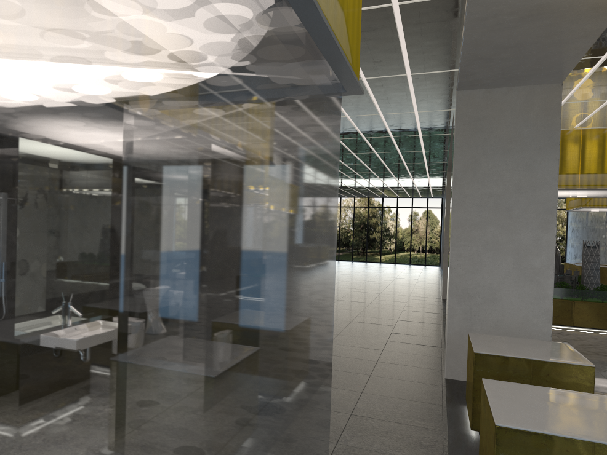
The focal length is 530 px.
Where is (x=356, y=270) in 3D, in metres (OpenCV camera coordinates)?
(3.50, 3.05, 38.60)

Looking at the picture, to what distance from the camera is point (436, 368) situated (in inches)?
450

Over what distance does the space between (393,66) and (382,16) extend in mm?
2595

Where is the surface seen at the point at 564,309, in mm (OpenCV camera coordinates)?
(7546, 2480, 18014)

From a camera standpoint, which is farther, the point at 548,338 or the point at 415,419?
the point at 548,338

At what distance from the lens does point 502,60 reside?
8979mm

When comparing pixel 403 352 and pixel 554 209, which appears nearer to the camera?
pixel 554 209

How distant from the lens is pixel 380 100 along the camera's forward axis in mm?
13613

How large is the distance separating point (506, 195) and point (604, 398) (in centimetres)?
522

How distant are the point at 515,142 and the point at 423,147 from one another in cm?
1111

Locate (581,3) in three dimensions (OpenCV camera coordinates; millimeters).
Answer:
(3064, -2538, 6959)

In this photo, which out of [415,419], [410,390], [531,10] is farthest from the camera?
[410,390]

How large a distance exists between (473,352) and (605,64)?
6.64m

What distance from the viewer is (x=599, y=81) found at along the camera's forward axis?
40.8ft

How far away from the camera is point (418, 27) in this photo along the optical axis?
29.2 feet

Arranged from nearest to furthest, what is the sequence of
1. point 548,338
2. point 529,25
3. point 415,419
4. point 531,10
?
point 531,10 → point 529,25 → point 415,419 → point 548,338

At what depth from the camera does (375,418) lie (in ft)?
26.3

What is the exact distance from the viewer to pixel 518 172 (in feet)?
34.5

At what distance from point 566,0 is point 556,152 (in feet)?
13.2

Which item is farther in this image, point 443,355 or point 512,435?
point 443,355

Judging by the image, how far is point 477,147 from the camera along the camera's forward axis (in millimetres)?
10660

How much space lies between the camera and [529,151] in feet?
34.4

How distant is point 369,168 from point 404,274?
38.9 ft
